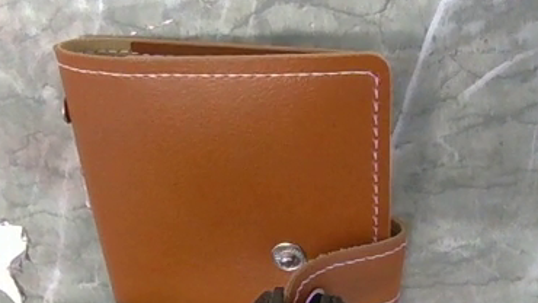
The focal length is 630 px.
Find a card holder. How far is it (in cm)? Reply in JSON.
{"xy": [233, 133], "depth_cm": 14.5}
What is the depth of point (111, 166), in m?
0.155
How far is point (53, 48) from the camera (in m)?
0.157
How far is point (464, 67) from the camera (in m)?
0.149
